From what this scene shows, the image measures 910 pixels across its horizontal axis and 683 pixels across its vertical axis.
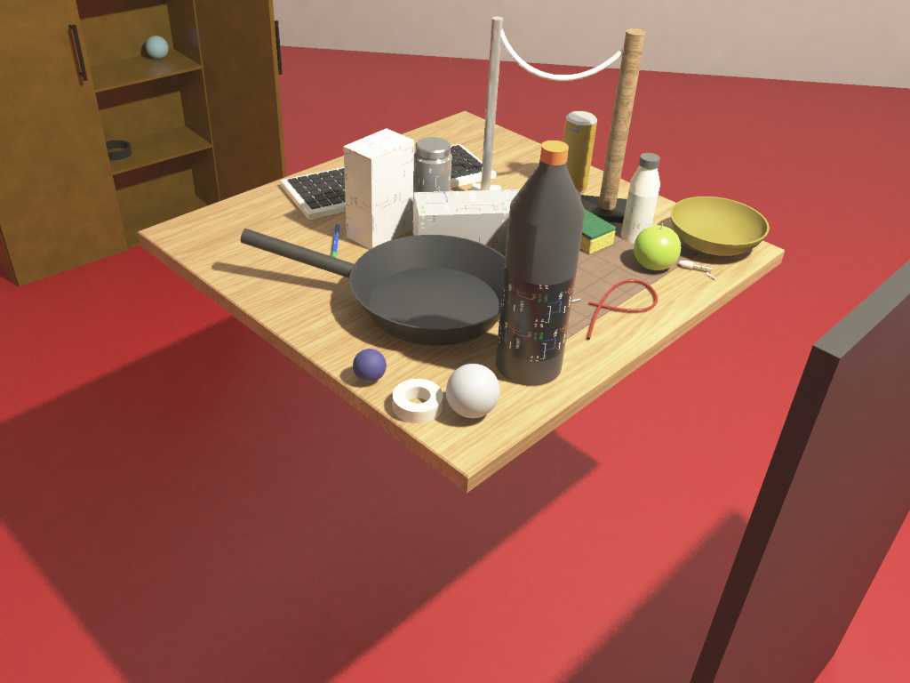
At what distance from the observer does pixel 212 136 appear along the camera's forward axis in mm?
2810

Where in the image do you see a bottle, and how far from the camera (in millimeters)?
(642,197), 1386 millimeters

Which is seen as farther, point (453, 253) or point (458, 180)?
point (458, 180)

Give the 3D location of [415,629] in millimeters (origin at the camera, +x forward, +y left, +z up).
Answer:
(1753, 78, -568)

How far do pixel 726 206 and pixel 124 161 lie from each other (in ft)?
6.36

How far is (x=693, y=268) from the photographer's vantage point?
1.39 meters

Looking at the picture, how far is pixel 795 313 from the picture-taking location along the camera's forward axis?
8.810 feet

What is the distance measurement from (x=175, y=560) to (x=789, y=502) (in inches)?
57.97

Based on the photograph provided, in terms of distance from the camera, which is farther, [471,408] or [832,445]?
[471,408]

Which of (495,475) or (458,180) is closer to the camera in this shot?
(458,180)

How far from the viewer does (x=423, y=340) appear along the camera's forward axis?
3.890 feet

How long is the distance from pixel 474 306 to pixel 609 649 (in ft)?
2.78

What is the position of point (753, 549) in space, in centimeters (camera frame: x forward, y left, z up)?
(72.8, -24.5, -17.0)

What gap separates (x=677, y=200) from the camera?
3.23 metres

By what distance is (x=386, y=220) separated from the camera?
1378mm

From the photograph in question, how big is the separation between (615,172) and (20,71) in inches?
67.13

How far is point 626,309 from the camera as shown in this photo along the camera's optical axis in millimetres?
1278

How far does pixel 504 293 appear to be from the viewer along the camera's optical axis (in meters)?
1.09
